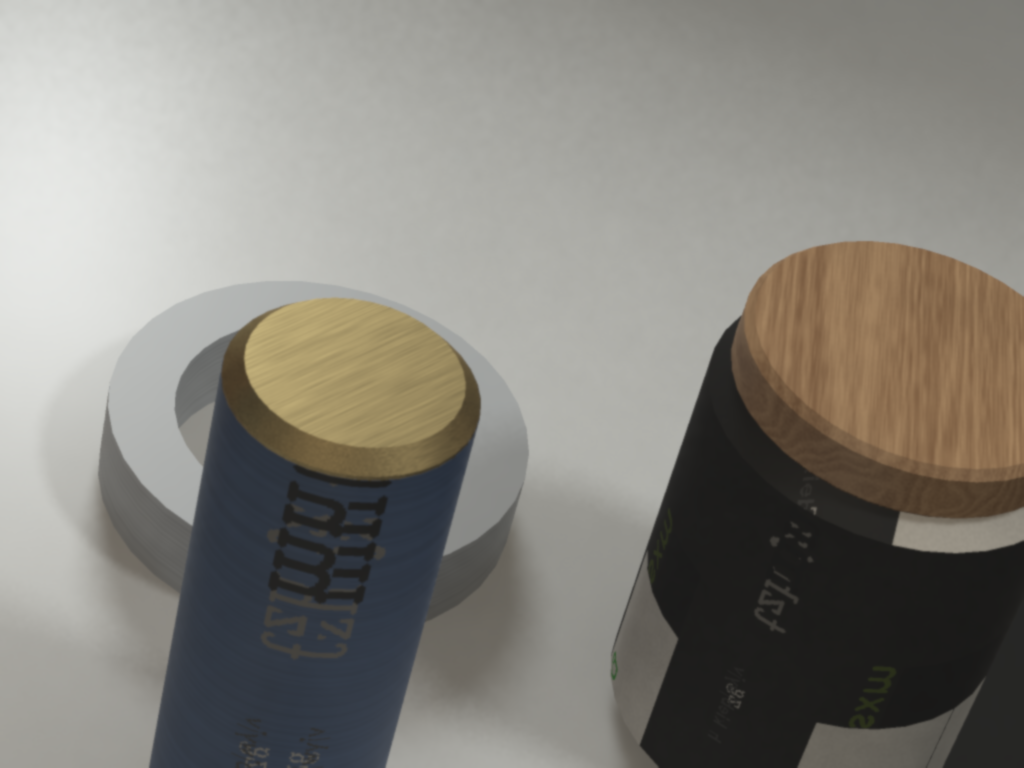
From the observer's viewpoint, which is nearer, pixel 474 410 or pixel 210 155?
pixel 474 410

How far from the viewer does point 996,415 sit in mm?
579

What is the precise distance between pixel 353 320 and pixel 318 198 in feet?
0.835

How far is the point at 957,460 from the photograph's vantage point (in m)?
0.564

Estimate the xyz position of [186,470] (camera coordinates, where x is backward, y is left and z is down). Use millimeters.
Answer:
(-656, 81, 22)

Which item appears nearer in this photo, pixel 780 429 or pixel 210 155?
pixel 780 429

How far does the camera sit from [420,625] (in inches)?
22.15

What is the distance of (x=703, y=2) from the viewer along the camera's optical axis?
91.9cm

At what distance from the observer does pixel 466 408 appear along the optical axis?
52.9 centimetres

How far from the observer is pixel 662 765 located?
638 millimetres

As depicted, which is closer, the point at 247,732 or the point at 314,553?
the point at 314,553

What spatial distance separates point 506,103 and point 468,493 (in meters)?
0.213

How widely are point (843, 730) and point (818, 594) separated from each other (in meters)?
0.043

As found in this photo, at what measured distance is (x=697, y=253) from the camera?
2.654ft

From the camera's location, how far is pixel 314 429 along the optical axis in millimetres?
513

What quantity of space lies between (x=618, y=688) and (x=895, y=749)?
72 millimetres

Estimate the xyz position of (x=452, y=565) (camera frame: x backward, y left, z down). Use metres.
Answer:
(-0.659, 0.015, 0.045)

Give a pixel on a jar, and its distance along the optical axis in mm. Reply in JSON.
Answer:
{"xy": [836, 522], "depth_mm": 571}
